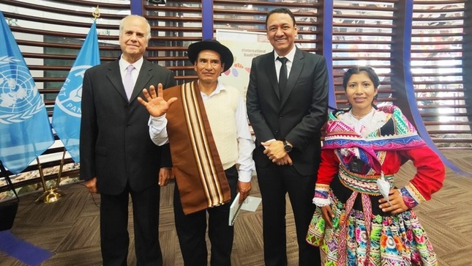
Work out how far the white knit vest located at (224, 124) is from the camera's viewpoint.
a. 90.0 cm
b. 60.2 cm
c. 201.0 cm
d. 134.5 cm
c.

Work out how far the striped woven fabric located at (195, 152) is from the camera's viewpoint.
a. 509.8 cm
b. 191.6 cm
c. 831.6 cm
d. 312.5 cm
b.

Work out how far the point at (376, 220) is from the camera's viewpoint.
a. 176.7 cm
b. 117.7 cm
a.

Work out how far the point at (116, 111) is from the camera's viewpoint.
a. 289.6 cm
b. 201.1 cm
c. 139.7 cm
b.

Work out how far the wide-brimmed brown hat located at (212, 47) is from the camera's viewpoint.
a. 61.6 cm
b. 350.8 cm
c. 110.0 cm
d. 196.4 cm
d.

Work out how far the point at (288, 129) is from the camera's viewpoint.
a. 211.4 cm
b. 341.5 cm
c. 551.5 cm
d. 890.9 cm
a.

